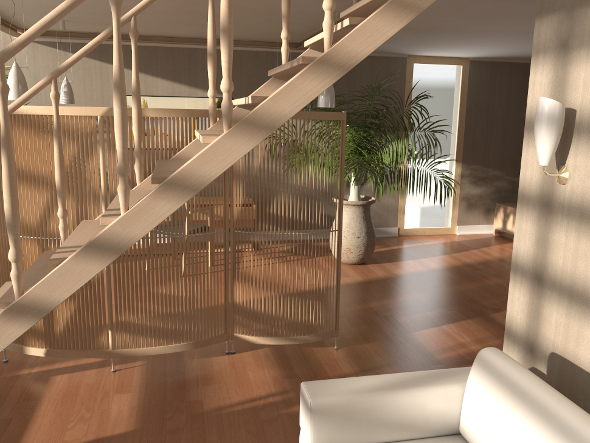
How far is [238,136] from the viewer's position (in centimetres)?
222

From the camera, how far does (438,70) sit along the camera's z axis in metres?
7.11

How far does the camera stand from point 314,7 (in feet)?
14.4

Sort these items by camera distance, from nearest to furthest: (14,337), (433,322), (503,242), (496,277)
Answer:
1. (14,337)
2. (433,322)
3. (496,277)
4. (503,242)

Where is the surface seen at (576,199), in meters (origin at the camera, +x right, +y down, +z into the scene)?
(1.14, -0.09, 2.17)

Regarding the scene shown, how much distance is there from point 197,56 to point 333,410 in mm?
5315

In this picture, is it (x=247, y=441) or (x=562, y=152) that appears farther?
(x=247, y=441)

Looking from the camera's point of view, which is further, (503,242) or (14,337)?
(503,242)

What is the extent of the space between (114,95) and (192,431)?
174 cm

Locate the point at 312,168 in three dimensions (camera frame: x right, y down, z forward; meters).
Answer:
(0.22, -0.65, 6.61)

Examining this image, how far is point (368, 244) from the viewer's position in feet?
19.1

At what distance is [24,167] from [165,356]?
1500 millimetres

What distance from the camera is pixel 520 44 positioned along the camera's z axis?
5761 millimetres

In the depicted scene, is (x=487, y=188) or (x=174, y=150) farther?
(x=487, y=188)

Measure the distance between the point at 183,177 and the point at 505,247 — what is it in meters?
5.68

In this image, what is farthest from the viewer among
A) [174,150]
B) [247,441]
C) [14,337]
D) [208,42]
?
[174,150]

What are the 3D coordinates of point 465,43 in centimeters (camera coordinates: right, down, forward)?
(182, -191, 576)

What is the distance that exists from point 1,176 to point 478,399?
290 cm

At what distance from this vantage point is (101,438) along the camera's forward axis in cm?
273

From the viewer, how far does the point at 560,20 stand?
224 centimetres

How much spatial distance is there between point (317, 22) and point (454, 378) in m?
3.85

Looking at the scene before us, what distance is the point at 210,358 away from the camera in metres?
3.64

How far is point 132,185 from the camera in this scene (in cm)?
323
